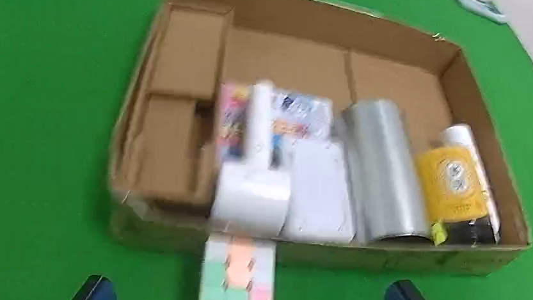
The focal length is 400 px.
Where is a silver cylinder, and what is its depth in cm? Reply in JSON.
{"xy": [384, 171], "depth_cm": 35.0}
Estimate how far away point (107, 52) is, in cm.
47.8
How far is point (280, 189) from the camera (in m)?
0.304
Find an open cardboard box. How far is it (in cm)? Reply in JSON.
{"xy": [471, 89], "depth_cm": 48.1}
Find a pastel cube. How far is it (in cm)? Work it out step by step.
Pixel: (237, 280)
Edge pixels: (200, 276), (274, 282)
Size in pixels = √((274 − 200)² + (282 − 276)²) = 74 px
Real size ≈ 5.9 cm
Distance = focal length × real size / size in pixels = 400 × 5.9 / 74 = 31.9 cm
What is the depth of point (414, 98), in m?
0.526
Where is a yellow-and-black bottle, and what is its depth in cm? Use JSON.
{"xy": [454, 187], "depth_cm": 34.8}
